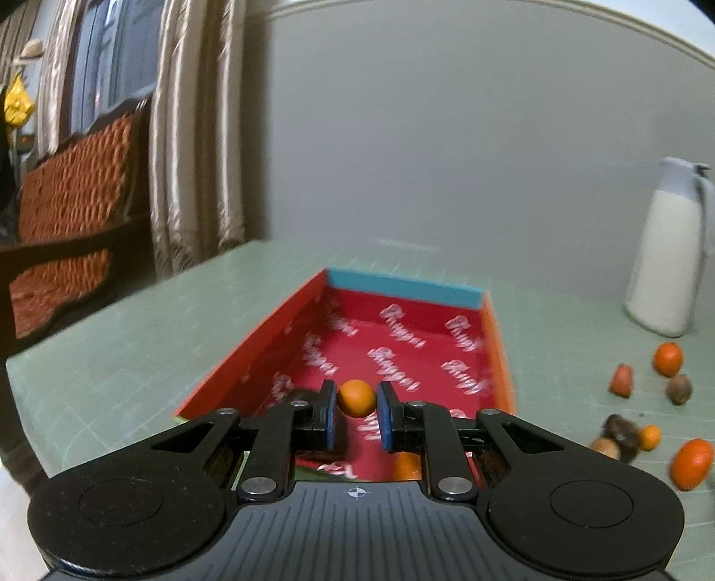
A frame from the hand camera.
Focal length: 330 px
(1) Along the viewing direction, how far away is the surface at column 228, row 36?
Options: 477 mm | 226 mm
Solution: 477 mm
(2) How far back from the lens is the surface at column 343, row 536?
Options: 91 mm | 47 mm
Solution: 47 mm
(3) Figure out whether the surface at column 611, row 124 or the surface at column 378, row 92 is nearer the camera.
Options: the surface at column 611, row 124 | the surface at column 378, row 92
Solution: the surface at column 611, row 124
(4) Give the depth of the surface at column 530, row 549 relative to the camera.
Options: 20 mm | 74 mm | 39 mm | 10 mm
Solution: 39 mm
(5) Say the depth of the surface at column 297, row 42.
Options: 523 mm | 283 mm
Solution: 523 mm
